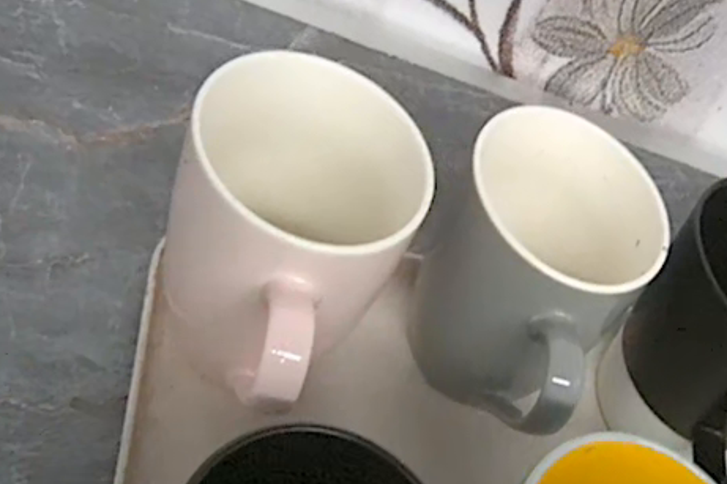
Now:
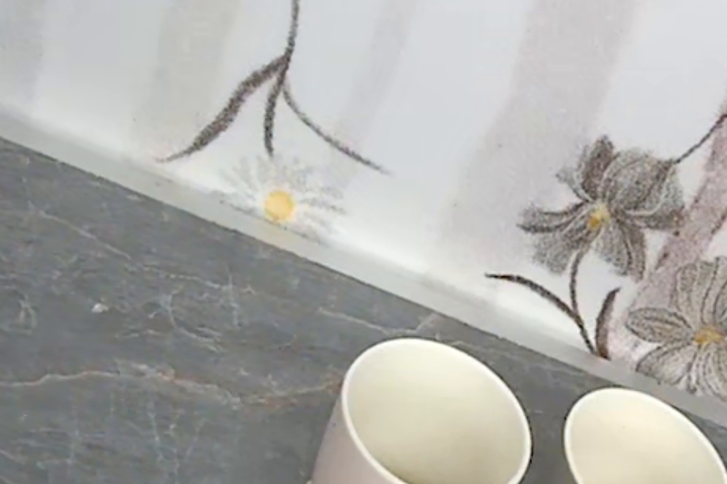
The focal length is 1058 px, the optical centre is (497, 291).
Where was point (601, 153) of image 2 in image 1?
out of view
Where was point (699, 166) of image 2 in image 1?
out of view
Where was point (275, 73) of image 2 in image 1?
out of view
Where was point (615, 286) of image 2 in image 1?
out of view
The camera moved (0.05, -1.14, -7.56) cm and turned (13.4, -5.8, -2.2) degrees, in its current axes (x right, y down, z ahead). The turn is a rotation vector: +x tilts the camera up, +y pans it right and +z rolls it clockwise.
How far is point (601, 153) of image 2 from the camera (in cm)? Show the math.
Match in image 1: out of view, so can't triangulate
Depth ~ 62.2 cm
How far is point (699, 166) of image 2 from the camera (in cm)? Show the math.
Match in image 1: out of view, so can't triangulate
Depth ~ 62.1 cm
